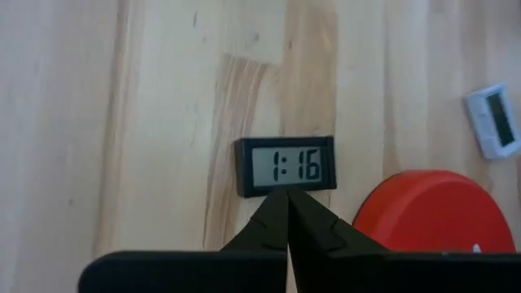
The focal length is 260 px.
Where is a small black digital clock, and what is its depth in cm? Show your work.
Location: (286, 165)
Edge pixels: (236, 168), (334, 161)
Span in pixels = √((334 - 236)² + (168 - 161)²) = 98 px
Actual span ≈ 6.2 cm
Distance from the camera = focal length × actual span / span in pixels = 260 × 6.2 / 98 = 16.4 cm
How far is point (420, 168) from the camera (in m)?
0.208
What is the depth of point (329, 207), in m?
0.178
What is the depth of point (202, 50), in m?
0.157
